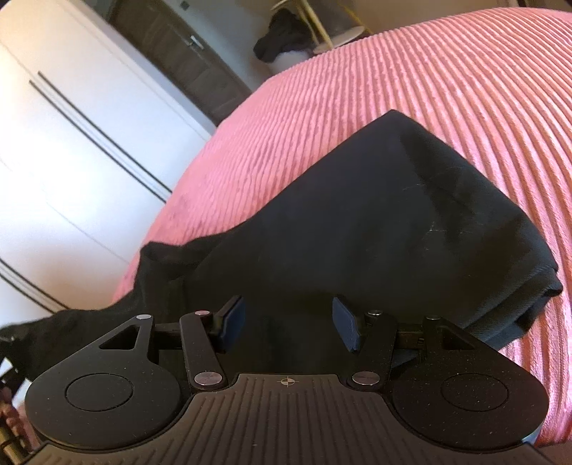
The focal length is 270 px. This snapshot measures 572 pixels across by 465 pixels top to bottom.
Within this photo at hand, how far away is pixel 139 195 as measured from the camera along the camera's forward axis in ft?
4.565

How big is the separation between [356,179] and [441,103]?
0.147 m

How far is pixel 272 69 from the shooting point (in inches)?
72.38

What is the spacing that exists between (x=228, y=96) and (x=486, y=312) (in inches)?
118.65

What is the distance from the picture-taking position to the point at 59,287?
3.464 ft

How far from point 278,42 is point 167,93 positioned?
908mm

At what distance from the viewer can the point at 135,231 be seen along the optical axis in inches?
54.50

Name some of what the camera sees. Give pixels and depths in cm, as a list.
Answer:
- pink ribbed bedspread (429,72): 26.9 cm

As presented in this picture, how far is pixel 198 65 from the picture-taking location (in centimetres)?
225.1

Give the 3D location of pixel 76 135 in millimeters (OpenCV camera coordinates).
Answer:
(-1185, -595, 1070)

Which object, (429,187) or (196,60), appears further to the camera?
(196,60)

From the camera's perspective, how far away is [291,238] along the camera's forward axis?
0.641ft

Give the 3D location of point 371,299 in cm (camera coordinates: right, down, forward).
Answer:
(5.0, 3.5, 15.7)

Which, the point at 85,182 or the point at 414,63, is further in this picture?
the point at 85,182

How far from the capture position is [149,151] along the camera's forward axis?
4.612 feet

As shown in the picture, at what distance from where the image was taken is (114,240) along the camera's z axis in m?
1.297

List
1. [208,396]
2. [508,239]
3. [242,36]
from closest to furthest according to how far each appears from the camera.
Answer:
1. [208,396]
2. [508,239]
3. [242,36]

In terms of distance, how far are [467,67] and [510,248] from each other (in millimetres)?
276
